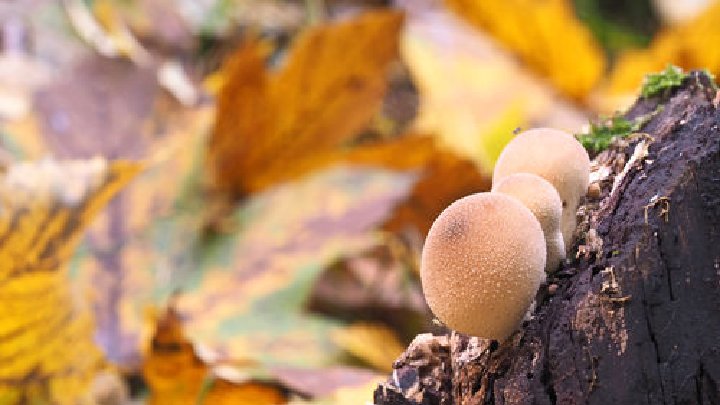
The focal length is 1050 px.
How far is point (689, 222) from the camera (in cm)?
20.6
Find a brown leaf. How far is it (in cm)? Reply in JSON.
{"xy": [300, 103], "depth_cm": 37.0}
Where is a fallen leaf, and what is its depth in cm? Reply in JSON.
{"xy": [282, 265], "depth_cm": 33.5}
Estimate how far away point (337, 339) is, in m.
0.328
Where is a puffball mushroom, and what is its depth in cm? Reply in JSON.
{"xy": [483, 264], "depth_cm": 20.0}
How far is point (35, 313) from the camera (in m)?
0.291
